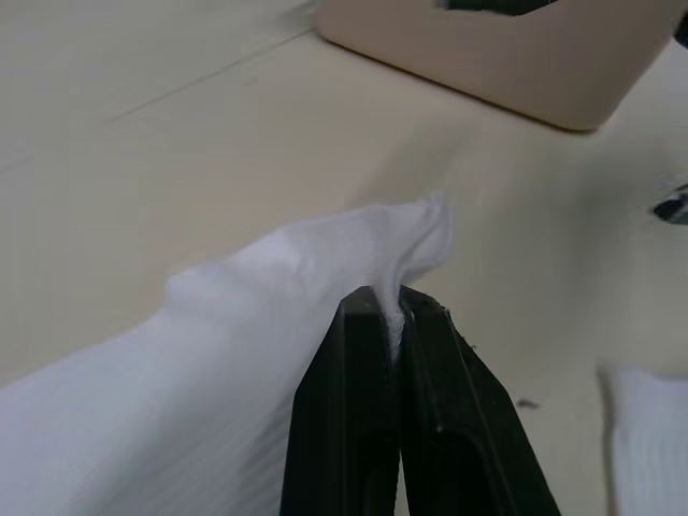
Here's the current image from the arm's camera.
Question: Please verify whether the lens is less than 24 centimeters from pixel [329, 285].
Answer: yes

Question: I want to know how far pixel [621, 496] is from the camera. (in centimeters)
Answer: 11.9

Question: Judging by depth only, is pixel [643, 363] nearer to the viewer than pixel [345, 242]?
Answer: no

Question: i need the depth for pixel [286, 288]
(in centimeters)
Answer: 11.5

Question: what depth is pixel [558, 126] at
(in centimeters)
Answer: 27.3

